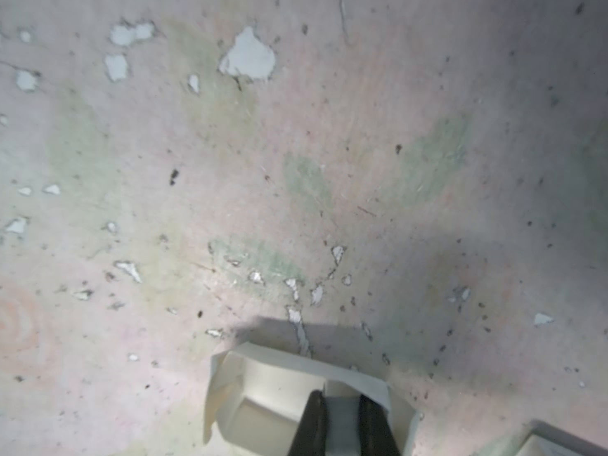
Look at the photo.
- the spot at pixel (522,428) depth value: 10cm
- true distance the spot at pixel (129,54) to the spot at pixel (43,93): 3cm
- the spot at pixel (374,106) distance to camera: 9cm
